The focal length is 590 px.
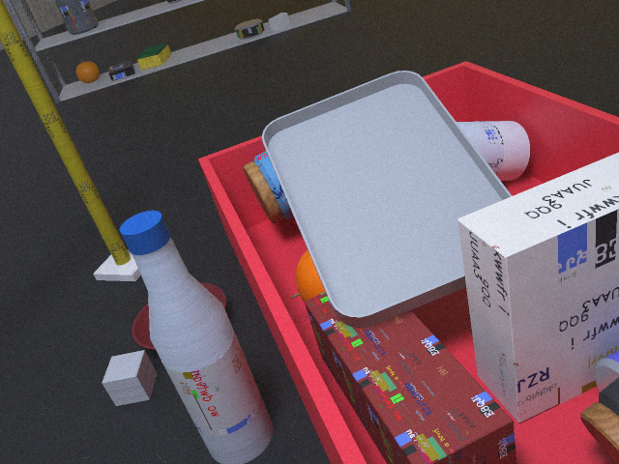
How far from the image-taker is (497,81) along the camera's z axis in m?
0.75

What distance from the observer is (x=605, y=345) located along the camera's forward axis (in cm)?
45.3

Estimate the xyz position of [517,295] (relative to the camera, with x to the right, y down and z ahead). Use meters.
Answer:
(0.141, 0.043, 0.396)

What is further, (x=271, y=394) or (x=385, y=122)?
(x=385, y=122)

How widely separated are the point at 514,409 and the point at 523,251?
5.99 inches

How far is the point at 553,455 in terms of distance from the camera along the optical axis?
434mm

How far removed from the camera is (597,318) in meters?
0.43

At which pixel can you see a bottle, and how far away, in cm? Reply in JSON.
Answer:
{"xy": [198, 346], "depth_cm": 42.8}

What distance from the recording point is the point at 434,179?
555mm

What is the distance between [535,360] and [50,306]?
61.6 cm

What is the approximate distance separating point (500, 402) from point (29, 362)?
52.9 centimetres

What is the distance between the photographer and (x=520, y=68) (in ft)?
3.52

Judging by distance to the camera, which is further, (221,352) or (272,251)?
(272,251)

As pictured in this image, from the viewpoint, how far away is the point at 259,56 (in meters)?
1.57

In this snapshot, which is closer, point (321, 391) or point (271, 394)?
point (321, 391)

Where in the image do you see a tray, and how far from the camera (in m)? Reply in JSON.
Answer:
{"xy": [381, 194], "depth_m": 0.558}

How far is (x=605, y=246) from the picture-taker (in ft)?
1.32

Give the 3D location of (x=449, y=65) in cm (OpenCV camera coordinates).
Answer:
(28.0, -33.4, 117.4)

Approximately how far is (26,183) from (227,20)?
112.9 cm

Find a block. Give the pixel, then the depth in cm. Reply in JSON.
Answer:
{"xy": [130, 378], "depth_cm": 57.0}
